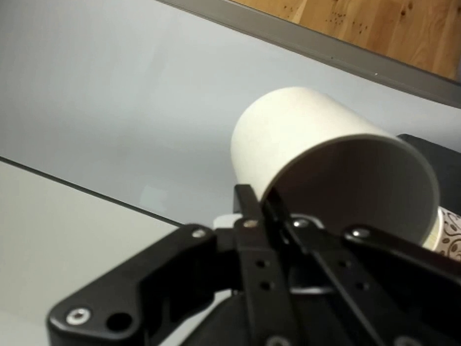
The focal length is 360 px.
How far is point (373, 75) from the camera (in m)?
1.595
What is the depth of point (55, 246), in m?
1.570
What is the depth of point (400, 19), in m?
1.723
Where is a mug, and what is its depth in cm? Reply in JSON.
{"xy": [348, 174], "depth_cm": 21.4}
